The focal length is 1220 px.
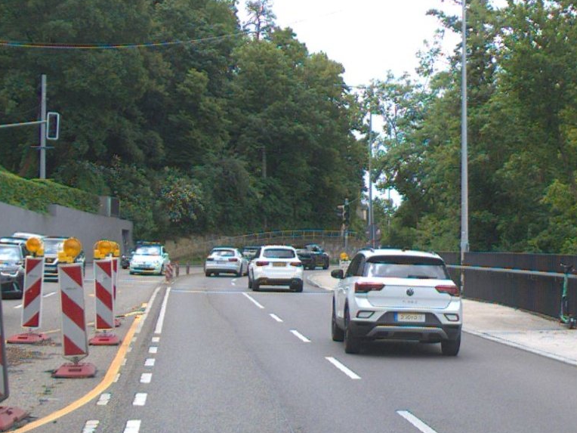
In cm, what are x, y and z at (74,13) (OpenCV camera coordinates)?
(-1355, -1230, 8001)

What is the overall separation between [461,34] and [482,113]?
704cm

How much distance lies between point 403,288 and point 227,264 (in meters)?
45.9

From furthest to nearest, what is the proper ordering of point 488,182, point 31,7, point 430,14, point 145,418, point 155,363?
point 31,7
point 430,14
point 488,182
point 155,363
point 145,418

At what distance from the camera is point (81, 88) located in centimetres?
8008

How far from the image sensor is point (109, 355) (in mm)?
17332

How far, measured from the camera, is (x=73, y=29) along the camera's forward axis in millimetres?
80150

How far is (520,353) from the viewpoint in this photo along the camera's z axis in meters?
19.5

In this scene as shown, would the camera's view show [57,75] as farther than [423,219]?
Yes

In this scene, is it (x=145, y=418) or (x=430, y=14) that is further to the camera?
(x=430, y=14)

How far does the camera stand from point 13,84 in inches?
3178

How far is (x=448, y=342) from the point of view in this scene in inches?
718

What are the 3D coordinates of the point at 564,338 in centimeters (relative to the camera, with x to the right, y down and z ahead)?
(506, 212, 2199)

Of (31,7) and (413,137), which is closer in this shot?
(413,137)

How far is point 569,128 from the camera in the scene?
2930 cm

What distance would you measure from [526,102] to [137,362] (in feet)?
41.7

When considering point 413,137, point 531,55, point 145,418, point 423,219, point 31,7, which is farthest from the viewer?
point 31,7

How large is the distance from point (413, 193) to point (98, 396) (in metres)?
52.3

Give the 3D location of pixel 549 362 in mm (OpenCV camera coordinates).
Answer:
(3874, 2063, 17831)

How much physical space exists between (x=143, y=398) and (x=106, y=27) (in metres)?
70.6

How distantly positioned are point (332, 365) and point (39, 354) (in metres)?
4.18

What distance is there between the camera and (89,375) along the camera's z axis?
14433 mm

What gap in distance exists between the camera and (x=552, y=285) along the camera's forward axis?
2745cm
